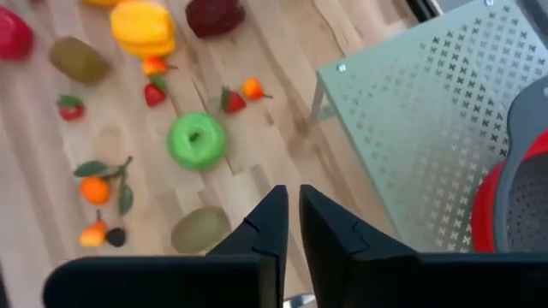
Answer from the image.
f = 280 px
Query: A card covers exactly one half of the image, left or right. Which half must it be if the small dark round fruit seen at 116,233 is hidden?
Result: Left.
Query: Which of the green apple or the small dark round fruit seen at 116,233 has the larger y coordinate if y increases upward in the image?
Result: The green apple.
